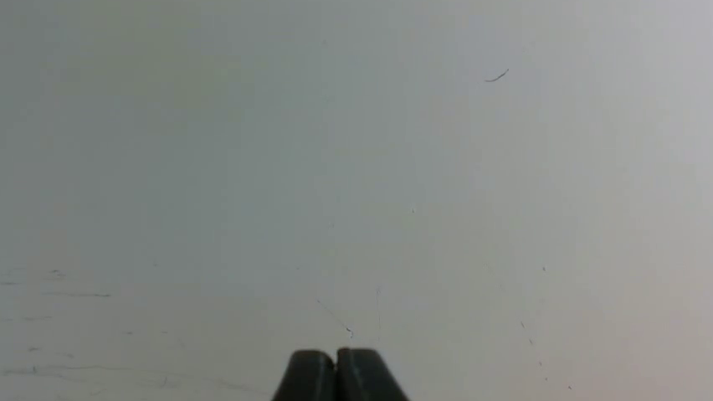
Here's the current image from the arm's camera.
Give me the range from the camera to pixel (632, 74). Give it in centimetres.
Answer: 64.1 centimetres
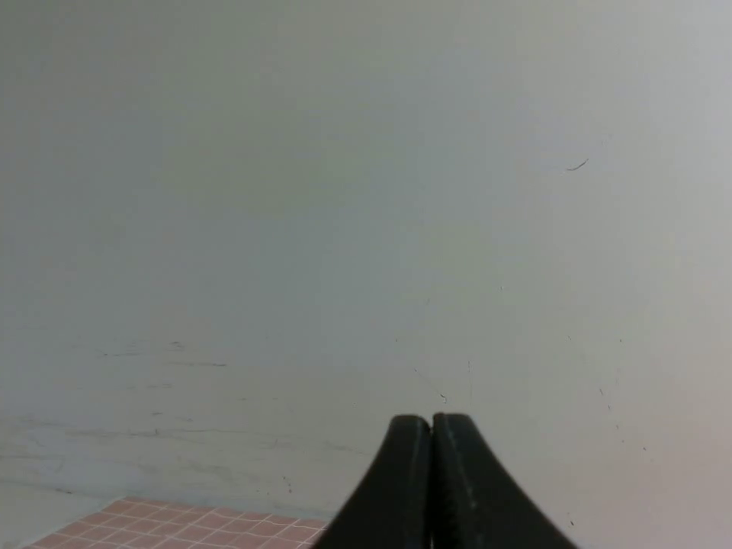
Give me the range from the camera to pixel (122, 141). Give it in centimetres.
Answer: 77.0 centimetres
